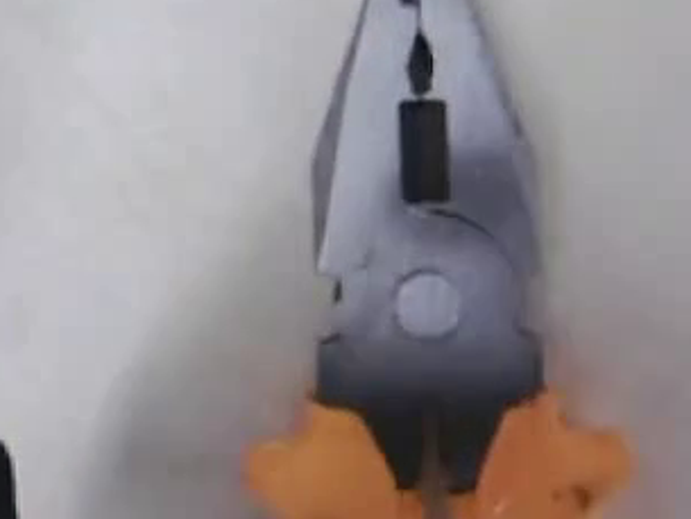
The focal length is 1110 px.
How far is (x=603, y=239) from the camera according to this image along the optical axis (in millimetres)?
136

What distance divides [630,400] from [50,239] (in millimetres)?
76

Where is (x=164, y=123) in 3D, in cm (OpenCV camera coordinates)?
(-2.2, -1.7, 14.0)

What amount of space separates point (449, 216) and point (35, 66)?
5.6 centimetres

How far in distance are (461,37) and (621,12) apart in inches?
0.86

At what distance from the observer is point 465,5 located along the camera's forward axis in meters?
0.126

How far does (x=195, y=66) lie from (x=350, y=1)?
0.068 feet

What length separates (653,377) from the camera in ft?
0.450

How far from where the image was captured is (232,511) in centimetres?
14.4

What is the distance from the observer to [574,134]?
0.135 m

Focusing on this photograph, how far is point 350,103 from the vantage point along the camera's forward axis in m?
0.127

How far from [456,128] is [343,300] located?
24 millimetres

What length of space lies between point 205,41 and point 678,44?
57mm

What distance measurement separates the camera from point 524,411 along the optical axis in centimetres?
12.8

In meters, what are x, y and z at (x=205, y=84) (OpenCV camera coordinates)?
(-0.017, -0.022, 0.139)

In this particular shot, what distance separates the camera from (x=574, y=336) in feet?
0.451

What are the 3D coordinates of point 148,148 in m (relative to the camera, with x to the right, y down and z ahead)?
(-0.025, -0.014, 0.140)

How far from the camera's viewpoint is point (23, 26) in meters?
0.140
